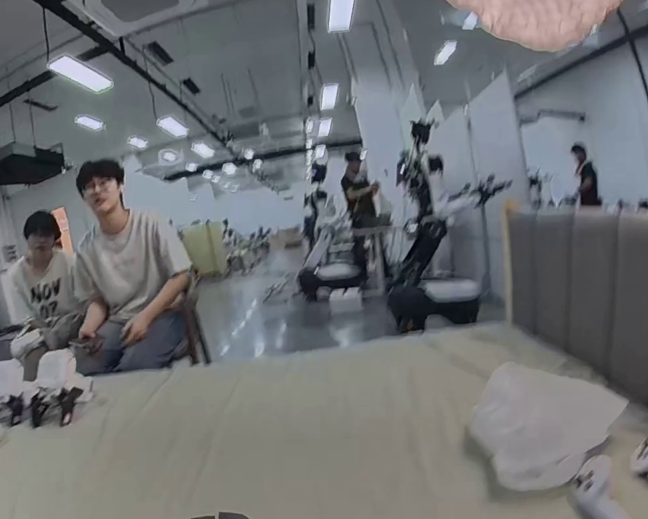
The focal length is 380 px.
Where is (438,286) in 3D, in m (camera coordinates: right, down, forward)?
(0.825, 0.164, 2.692)

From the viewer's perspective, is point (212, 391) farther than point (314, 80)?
No

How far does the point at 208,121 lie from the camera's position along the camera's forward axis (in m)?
7.508

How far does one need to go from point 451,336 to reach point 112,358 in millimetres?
1296

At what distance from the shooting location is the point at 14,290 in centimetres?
160.8

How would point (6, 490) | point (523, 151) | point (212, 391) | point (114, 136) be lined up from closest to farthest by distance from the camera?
point (6, 490), point (212, 391), point (523, 151), point (114, 136)

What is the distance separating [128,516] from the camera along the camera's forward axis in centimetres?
40.8

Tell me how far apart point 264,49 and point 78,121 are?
390.6 cm

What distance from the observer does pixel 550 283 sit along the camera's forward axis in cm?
92.8

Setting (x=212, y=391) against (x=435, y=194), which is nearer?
(x=212, y=391)

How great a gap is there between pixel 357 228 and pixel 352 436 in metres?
3.852

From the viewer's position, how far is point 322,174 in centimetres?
445.5

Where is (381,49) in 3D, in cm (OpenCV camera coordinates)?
(114.1, -352.9, 592.5)

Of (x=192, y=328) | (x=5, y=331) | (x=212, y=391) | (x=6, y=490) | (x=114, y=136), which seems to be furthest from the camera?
(x=114, y=136)

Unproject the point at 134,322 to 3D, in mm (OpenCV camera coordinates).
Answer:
(-753, 233, 1369)

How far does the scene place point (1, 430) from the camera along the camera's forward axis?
633 mm

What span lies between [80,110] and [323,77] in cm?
478.7

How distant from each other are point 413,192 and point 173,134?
6.133 metres

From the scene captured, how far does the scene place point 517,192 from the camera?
8.852ft

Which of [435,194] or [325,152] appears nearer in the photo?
[435,194]

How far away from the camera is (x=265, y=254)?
6.924 metres

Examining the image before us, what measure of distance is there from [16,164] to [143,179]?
2.571 m

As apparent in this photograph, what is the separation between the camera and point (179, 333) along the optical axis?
58.21 inches
